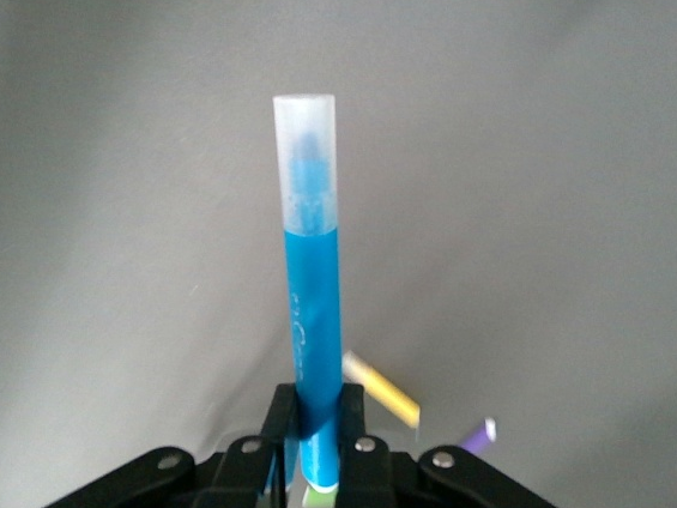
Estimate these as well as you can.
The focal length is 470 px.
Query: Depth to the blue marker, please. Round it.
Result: 14 centimeters.
